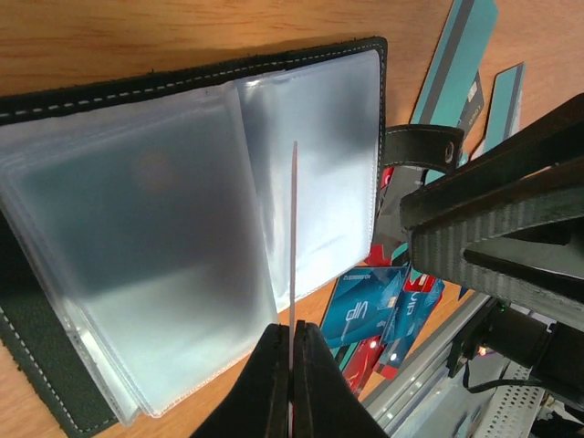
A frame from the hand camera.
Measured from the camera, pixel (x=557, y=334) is 42.1 centimeters away.
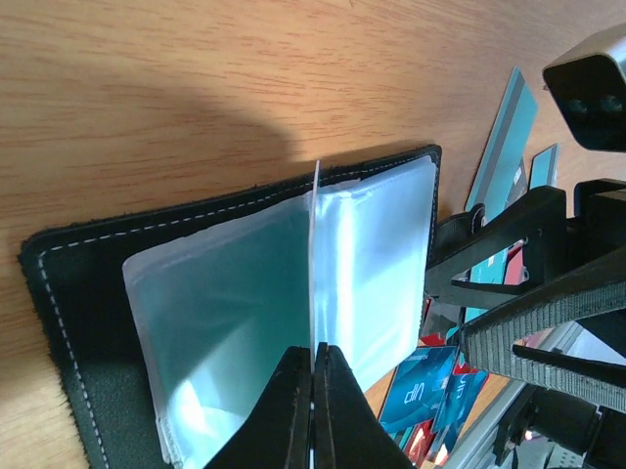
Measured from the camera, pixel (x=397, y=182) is 14.0 centimeters away.
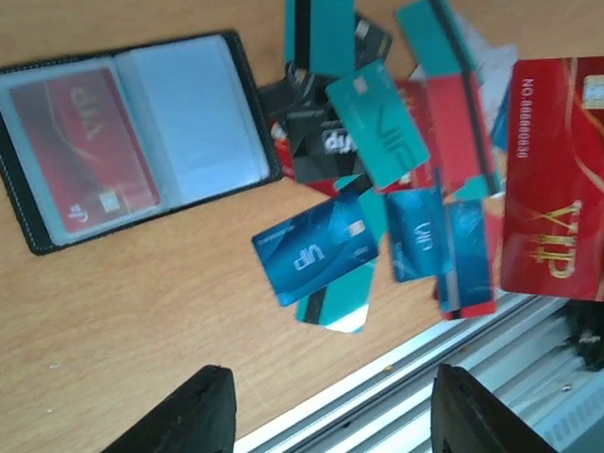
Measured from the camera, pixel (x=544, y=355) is 41.8 centimeters away.
